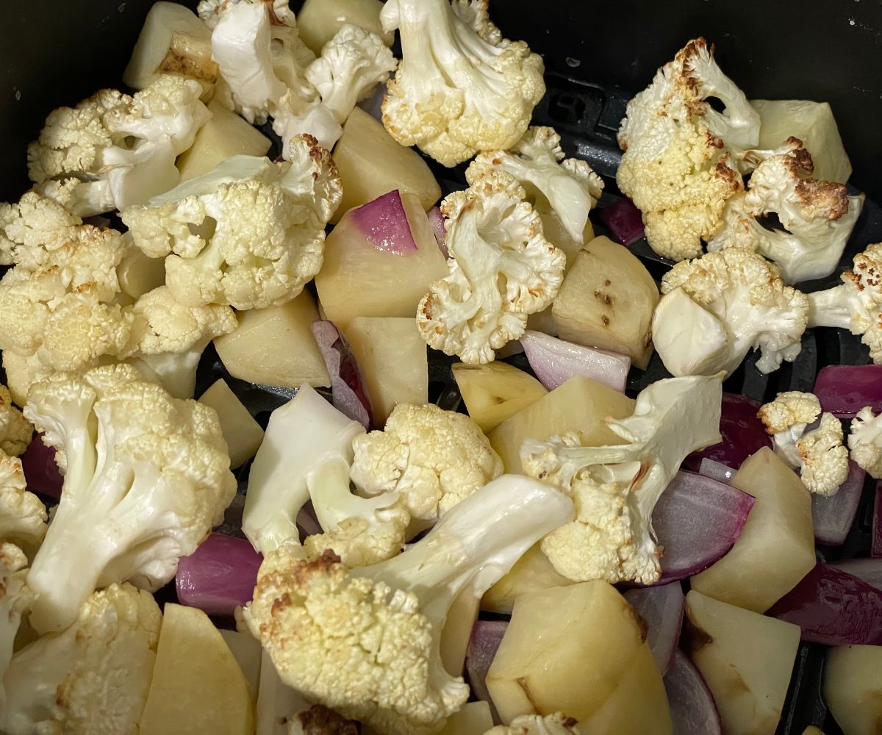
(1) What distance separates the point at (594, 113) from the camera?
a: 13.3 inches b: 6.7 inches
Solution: a
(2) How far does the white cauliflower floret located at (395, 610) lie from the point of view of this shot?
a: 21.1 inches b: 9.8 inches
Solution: b
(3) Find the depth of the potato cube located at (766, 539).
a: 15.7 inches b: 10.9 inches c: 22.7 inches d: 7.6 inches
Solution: b
